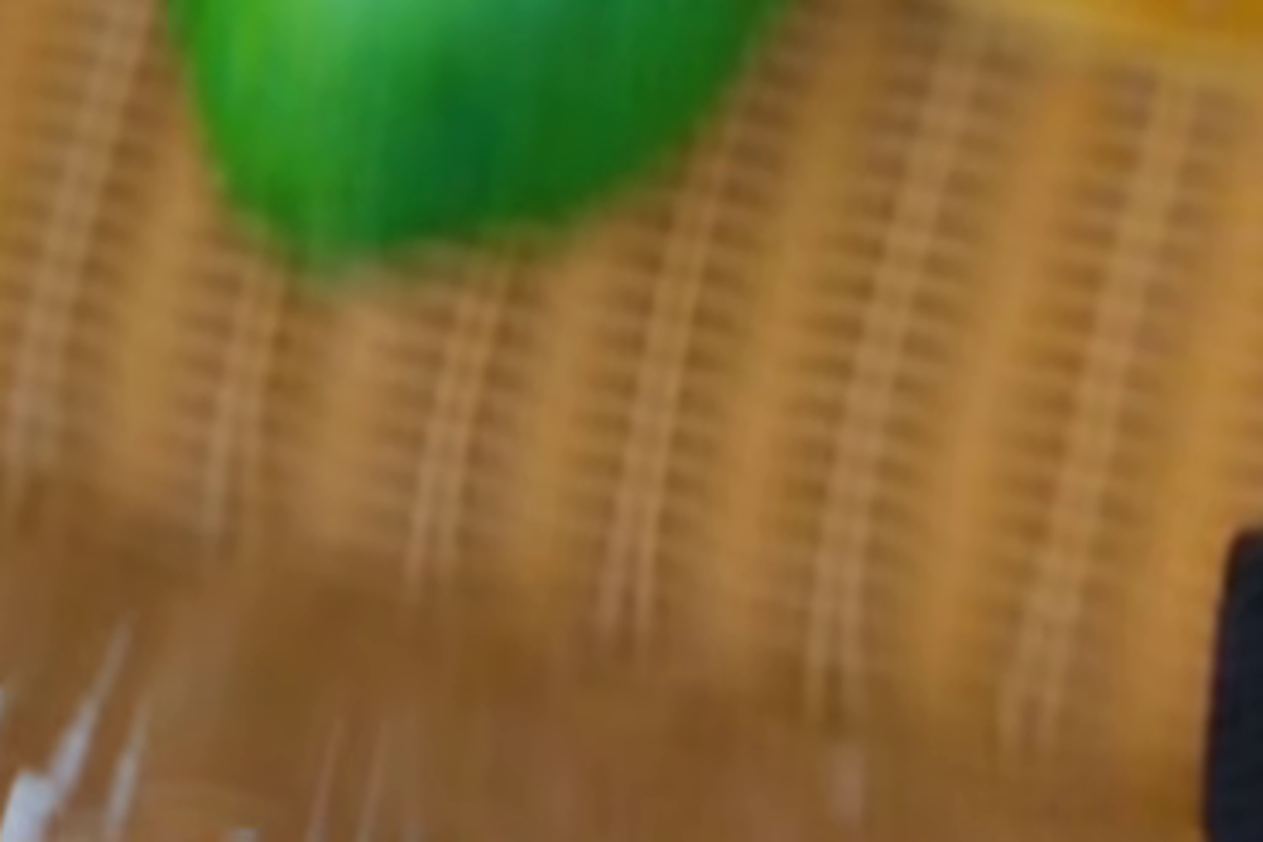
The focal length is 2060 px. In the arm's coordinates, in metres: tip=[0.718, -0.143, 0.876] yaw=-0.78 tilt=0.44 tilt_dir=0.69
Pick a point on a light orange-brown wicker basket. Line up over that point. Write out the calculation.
Light orange-brown wicker basket: pixel (723, 563)
Spot straight below the gripper: (365, 417)
Offset right in the image ≈ 0.046 m
Offset up in the image ≈ -0.019 m
Image right, in the arm's axes = (cos(yaw), sin(yaw)) = (cos(-0.78), sin(-0.78)) = (0.711, -0.703)
Image up, in the arm's axes = (-sin(yaw), cos(yaw)) = (0.703, 0.711)
Move = offset right * image right + offset up * image up = 0.046 * (0.711, -0.703) + (-0.019) * (0.703, 0.711) = (0.019, -0.046) m
Target = tip + move = (0.718, -0.143) + (0.019, -0.046) = (0.737, -0.189) m
Distance to move = sqrt(0.019^2 + (-0.046)^2) = 0.050 m
Lined up to begin with (within 0.02 m)? 0.050 >= 0.02, so no
